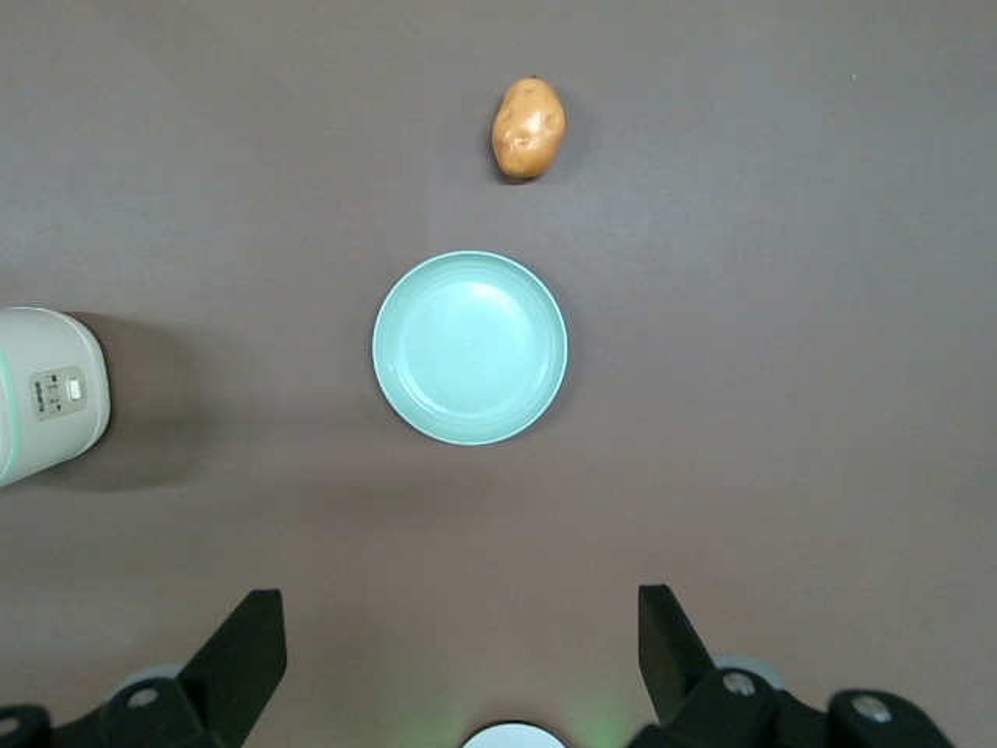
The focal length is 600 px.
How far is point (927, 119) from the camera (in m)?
0.603
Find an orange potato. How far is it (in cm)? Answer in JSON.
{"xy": [530, 130], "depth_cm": 55.3}
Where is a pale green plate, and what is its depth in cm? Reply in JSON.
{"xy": [469, 348], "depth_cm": 62.4}
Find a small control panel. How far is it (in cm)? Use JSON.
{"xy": [61, 396], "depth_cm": 54.9}
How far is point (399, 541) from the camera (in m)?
0.660
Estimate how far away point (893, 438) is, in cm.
64.6
